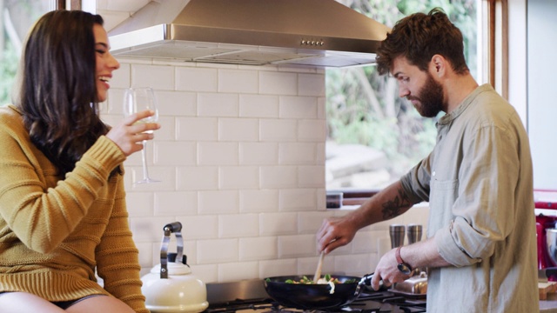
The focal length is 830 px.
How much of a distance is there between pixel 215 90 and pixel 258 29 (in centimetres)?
71

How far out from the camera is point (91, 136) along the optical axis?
235 centimetres

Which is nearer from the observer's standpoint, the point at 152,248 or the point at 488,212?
the point at 488,212

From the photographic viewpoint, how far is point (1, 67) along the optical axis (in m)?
3.33

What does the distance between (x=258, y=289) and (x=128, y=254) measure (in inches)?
48.1

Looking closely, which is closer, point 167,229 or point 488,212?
point 488,212

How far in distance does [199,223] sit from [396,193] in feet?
2.79

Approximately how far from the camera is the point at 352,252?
3959mm

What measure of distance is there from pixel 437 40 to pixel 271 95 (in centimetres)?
108

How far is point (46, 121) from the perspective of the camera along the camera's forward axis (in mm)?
2219

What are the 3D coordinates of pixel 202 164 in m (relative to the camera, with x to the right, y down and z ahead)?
(-0.33, 0.04, 3.57)

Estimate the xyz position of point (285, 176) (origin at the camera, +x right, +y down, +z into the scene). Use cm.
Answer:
(3, 9, 378)

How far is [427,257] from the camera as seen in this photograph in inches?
106

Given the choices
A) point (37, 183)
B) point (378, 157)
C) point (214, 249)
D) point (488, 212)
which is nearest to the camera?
point (37, 183)

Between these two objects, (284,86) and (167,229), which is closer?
(167,229)

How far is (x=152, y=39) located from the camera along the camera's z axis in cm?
285

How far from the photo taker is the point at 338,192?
159 inches

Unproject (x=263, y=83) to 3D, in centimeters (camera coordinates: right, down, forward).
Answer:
(-7, -33, 372)

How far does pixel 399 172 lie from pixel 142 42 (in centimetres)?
190

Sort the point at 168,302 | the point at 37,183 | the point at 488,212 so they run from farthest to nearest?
the point at 168,302, the point at 488,212, the point at 37,183

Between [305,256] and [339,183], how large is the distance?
0.52 metres

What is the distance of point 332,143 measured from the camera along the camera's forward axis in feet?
13.7

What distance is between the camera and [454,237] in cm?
258
